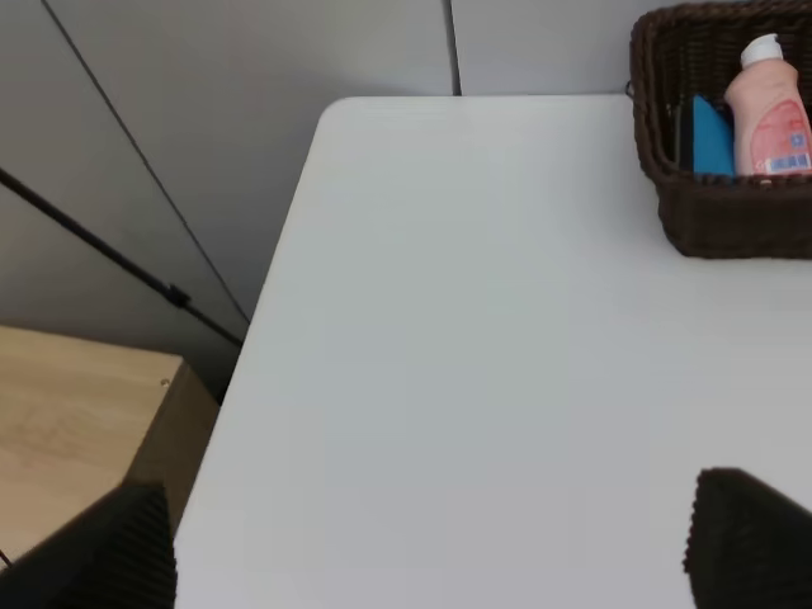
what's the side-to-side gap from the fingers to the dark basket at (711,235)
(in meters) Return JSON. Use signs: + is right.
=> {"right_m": 0.198}
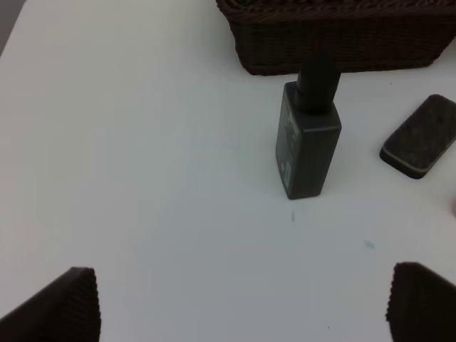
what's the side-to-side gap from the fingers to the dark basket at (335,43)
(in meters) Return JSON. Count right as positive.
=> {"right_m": 0.111}
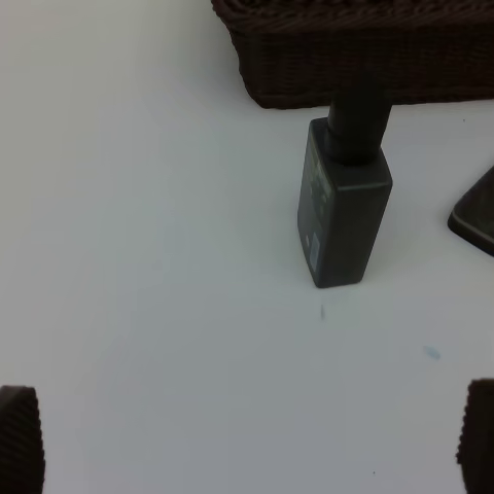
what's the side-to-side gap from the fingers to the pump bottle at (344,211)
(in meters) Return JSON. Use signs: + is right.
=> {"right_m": 0.059}
